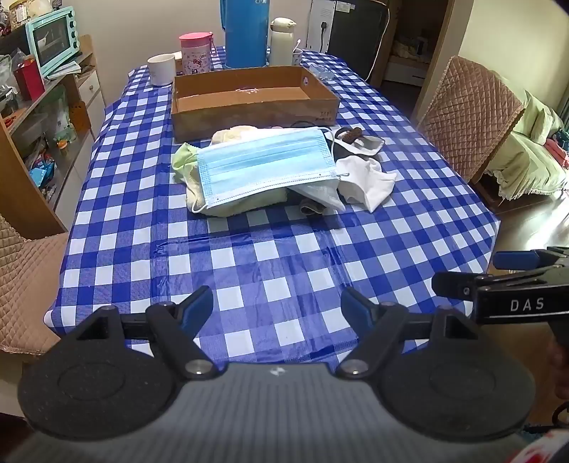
the blue thermos at 245,34 ↔ the white cloth at 366,181 distance: 0.546 meters
the blue checked cloth at 270,256 ↔ the pale yellow-green cloth at 185,160 distance: 0.201 meters
the white flask at 282,41 ↔ the light blue face mask at 267,165 distance: 0.520 meters
the white mug at 161,68 ↔ the point at 417,81 distance: 3.654 meters
